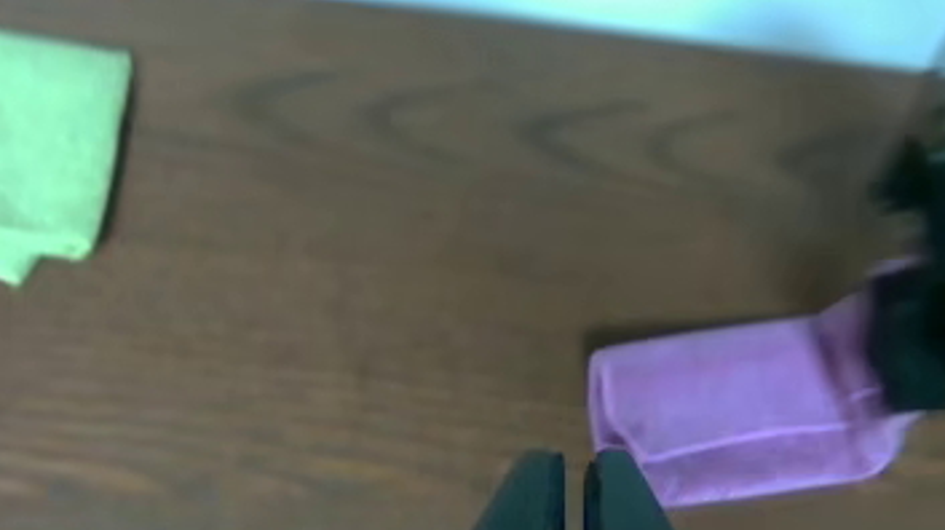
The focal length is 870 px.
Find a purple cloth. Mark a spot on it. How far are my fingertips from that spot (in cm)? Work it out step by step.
Where the fingertips would meet: pixel (559, 494), depth ≈ 9.5 cm
Purple cloth: pixel (742, 413), depth ≈ 55.1 cm
Ahead = object depth − fingertip depth = 55.1 − 9.5 = 45.6 cm
Right of the fingertips ≈ 11.1 cm
Down from the fingertips ≈ 11.0 cm
Straight-line distance = √(ahead² + right² + down²) = √(45.6² + 11.1² + 11.0²) = 48.2 cm
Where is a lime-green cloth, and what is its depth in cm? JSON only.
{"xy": [17, 95], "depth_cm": 50.8}
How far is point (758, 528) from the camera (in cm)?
52.8
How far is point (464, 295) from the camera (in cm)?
55.3
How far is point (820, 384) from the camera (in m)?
0.58
